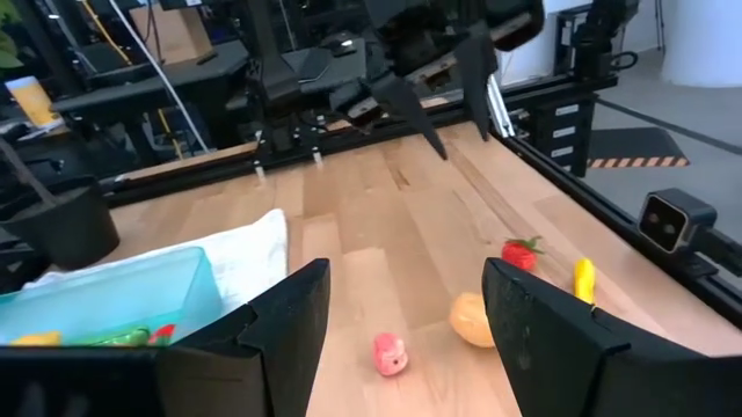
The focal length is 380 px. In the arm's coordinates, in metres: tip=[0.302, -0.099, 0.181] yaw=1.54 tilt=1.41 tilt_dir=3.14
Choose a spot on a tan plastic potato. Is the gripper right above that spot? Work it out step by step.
Tan plastic potato: pixel (467, 319)
Where the gripper would land: below the image
Gap right in the image: about 0.036 m
Gap up in the image: about 0.125 m
Image right, in the arm's axes = (cos(yaw), sin(yaw)) = (cos(1.54), sin(1.54)) = (0.031, 1.000)
Image up, in the arm's axes = (-sin(yaw), cos(yaw)) = (-1.000, 0.031)
Move = gap right * image right + gap up * image up = 0.036 * (0.031, 1.000) + 0.125 * (-1.000, 0.031) = (-0.124, 0.040) m
Goal = tip + move = (0.302, -0.099) + (-0.124, 0.040) = (0.178, -0.059) m
Length of the move = sqrt((-0.124)^2 + 0.040^2) = 0.130 m
Lined up (within 0.02 m)? 0.130 >= 0.02, so no
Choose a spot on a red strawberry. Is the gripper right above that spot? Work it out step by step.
Red strawberry: pixel (518, 249)
Where the gripper would land: below the image
Gap right in the image: about 0.099 m
Gap up in the image: about 0.200 m
Image right, in the arm's axes = (cos(yaw), sin(yaw)) = (cos(1.54), sin(1.54)) = (0.031, 1.000)
Image up, in the arm's axes = (-sin(yaw), cos(yaw)) = (-1.000, 0.031)
Move = gap right * image right + gap up * image up = 0.099 * (0.031, 1.000) + 0.200 * (-1.000, 0.031) = (-0.197, 0.105) m
Goal = tip + move = (0.302, -0.099) + (-0.197, 0.105) = (0.105, 0.006) m
Length of the move = sqrt((-0.197)^2 + 0.105^2) = 0.223 m
Lined up (within 0.02 m)? 0.223 >= 0.02, so no
